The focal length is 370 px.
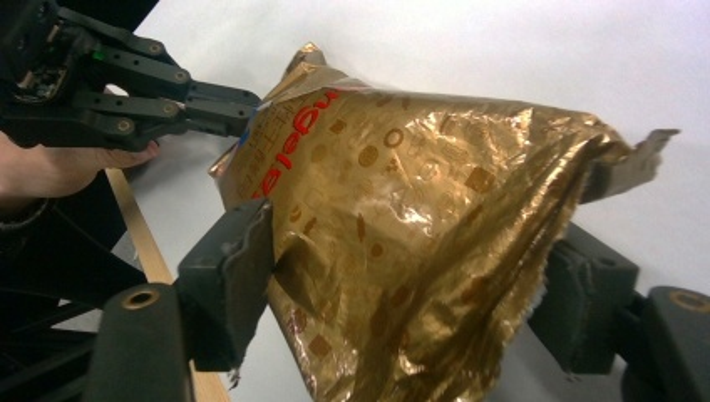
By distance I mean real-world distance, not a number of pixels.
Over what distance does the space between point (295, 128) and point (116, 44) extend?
0.14m

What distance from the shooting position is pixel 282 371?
0.14 metres

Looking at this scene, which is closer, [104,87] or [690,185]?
[690,185]

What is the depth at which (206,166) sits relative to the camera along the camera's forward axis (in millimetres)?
225

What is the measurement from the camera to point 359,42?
0.20 metres

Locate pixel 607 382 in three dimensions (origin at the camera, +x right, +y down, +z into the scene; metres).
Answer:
(0.054, 0.039, 0.077)

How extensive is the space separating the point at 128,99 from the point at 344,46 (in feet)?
0.39

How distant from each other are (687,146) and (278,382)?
0.16 m

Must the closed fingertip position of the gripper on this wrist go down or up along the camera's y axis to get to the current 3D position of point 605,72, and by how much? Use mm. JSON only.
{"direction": "up", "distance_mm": 51}

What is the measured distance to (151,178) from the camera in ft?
0.83

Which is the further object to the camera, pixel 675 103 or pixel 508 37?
pixel 508 37

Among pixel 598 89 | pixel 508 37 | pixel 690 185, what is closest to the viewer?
pixel 690 185

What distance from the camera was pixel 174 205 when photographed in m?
0.23

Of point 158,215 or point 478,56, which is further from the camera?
point 158,215

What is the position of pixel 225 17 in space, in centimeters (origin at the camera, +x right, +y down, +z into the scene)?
(-10.5, -14.8, 29.3)

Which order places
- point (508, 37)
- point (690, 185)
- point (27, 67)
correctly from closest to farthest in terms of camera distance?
1. point (690, 185)
2. point (508, 37)
3. point (27, 67)

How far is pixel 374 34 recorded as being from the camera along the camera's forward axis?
193mm

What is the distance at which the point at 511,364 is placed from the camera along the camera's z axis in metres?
0.11

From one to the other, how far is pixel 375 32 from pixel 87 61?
15.4 cm

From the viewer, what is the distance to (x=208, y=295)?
0.227 ft

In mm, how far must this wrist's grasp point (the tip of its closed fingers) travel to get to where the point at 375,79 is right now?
95

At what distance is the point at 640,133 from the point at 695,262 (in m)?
0.04

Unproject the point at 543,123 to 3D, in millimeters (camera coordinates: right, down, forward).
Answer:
(48, -19, 91)

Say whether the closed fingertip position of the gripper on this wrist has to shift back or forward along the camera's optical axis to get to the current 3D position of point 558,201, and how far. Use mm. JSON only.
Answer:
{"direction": "back", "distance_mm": 44}

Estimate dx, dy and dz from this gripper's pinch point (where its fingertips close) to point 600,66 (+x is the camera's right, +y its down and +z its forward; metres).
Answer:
(0.077, -0.053, 0.014)

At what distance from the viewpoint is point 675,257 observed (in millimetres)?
97

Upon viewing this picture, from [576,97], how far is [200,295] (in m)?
0.13
